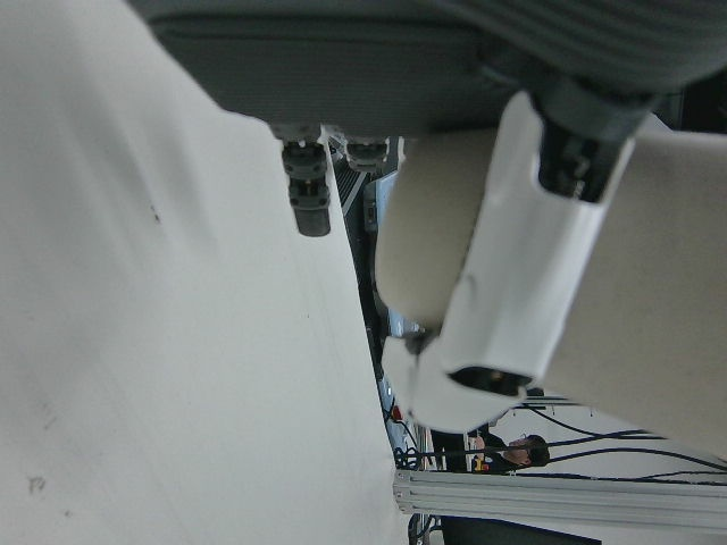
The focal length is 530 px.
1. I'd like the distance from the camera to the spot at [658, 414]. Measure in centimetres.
The camera is 9.5 centimetres from the spot at [658, 414].
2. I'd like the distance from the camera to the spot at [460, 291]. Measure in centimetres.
About 9.1 centimetres.
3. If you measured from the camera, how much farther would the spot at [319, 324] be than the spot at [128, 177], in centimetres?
25.6 centimetres, approximately.
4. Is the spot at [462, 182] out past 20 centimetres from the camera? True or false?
False.
